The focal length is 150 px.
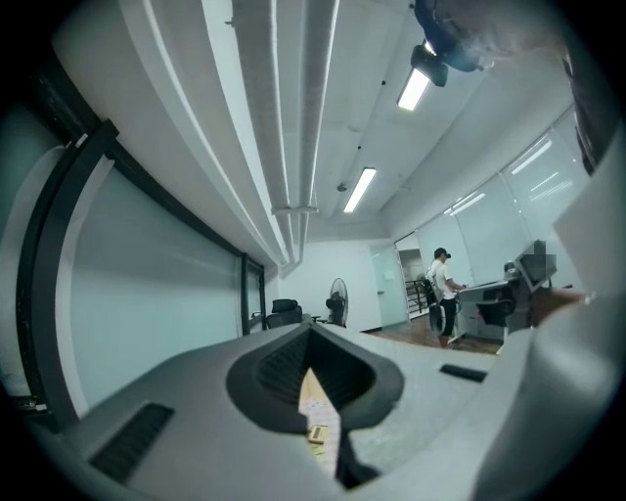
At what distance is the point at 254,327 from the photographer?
75.86 inches

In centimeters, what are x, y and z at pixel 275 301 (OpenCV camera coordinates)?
(-49.1, 66.0, 179.8)

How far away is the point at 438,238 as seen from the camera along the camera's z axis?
2494 millimetres

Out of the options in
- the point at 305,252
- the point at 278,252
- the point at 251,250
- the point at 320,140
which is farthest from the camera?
the point at 305,252

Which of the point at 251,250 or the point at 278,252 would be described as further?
the point at 278,252

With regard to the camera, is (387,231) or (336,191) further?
(387,231)

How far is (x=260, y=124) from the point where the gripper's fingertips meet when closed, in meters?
0.795

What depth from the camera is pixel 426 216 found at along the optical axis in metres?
2.699

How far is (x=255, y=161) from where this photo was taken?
2.729 ft

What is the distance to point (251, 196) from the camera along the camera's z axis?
3.414ft

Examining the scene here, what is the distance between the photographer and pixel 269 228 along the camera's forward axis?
1.633 meters

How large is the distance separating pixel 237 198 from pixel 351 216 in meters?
3.643

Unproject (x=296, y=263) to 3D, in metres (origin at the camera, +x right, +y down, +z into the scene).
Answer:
(-0.417, 0.330, 3.606)

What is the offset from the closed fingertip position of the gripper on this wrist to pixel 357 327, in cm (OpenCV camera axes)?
(103.8, 179.2, 311.2)

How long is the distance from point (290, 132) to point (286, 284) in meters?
2.978

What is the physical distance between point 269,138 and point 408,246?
4.103 metres

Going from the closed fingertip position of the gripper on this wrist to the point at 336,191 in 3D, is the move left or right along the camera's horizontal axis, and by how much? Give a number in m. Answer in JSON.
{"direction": "right", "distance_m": 0.510}

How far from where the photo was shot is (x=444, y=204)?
2226 mm

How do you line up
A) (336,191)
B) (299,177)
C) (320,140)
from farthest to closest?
(336,191) > (320,140) > (299,177)

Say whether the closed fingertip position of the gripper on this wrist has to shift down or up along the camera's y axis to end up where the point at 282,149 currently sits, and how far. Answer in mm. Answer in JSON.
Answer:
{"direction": "up", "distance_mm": 615}

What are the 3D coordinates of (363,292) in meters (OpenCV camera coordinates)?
(1.231, 1.038, 3.487)

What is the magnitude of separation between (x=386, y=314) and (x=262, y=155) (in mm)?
4012

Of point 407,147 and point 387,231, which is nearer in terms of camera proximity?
point 407,147

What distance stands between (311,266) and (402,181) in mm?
3012

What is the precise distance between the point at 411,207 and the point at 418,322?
2.971 m

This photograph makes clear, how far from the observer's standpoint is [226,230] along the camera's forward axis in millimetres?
1060

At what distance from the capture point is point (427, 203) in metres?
2.603
